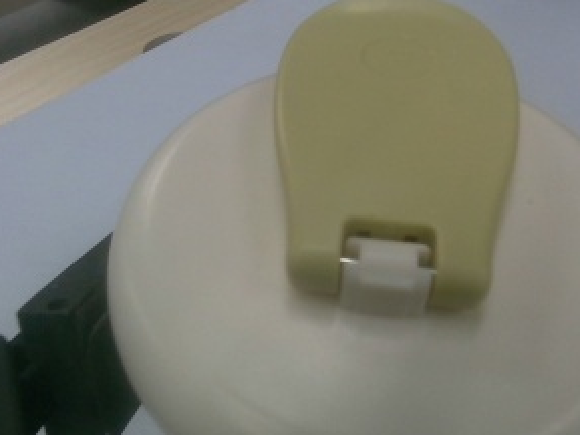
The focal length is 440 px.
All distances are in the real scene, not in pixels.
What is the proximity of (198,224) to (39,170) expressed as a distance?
200mm

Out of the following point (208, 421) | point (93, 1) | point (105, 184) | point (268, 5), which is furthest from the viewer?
point (93, 1)

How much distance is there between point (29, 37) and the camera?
148.6cm

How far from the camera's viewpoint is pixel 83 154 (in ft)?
0.788

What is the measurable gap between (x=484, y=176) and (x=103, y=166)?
21.3 cm

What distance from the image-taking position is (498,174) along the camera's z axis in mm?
64

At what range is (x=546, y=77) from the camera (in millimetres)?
273

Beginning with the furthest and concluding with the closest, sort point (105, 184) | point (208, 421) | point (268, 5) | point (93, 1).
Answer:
1. point (93, 1)
2. point (268, 5)
3. point (105, 184)
4. point (208, 421)

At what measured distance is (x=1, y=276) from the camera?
19.3 cm

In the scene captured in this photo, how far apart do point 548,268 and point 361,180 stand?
0.030 m

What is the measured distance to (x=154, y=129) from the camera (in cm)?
25.2

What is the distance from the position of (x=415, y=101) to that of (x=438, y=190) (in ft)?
0.052

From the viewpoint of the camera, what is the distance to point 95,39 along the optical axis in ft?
1.175

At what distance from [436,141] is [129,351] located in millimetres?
55

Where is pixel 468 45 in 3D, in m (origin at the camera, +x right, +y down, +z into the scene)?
(0.031, -0.030, 0.073)

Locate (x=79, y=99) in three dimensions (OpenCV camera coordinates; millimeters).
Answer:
(-127, -72, 271)

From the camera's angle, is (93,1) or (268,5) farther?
(93,1)

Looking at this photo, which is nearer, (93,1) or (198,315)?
(198,315)

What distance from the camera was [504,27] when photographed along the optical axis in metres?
0.314

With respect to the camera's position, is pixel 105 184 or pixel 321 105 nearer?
pixel 321 105

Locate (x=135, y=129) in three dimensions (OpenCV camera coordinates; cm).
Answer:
(-8.7, -5.0, 25.2)

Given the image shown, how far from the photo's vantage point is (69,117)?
10.25 inches

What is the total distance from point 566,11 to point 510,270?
0.368 m
